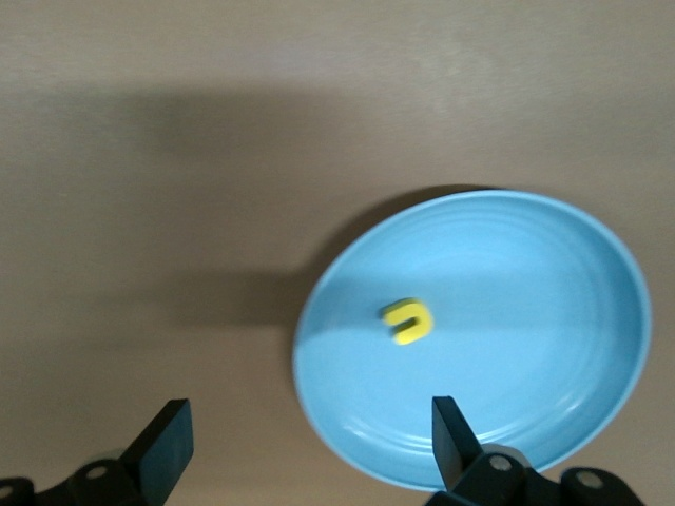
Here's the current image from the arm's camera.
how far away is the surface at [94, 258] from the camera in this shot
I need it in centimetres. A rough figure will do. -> approx. 23 cm
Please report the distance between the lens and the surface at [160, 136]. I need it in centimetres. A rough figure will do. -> approx. 21 cm
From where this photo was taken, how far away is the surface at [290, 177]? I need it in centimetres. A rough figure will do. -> approx. 21 cm
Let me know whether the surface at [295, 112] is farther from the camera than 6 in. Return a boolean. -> true
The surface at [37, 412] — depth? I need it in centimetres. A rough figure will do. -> approx. 26 cm
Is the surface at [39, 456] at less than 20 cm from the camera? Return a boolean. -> false
